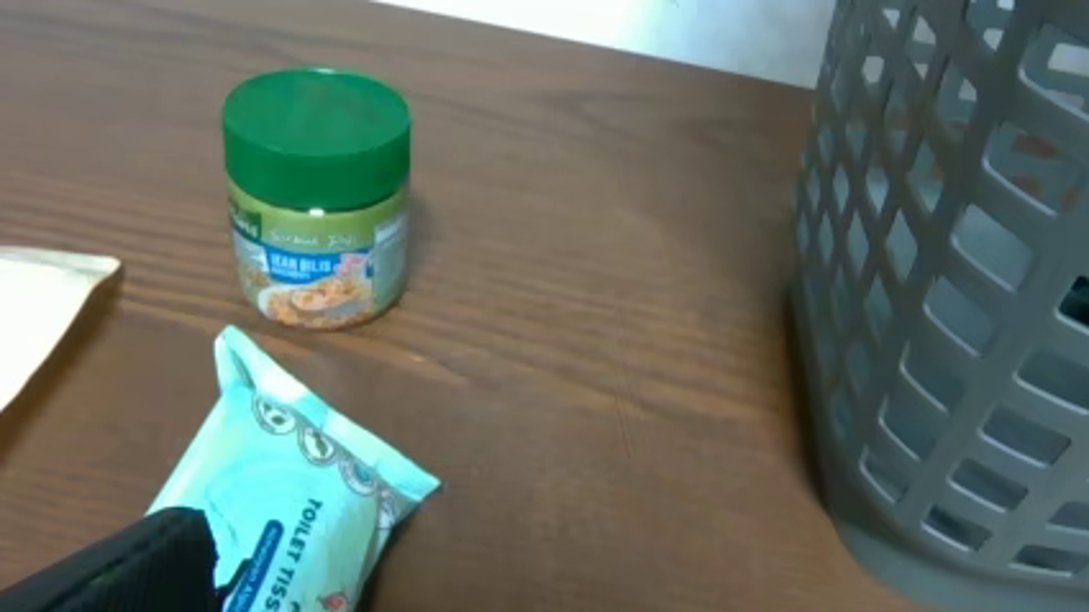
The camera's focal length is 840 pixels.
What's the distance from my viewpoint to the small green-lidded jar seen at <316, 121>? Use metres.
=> 0.297 metres
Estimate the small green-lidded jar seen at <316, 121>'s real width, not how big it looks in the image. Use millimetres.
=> 60 millimetres
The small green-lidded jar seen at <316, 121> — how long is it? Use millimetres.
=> 100 millimetres
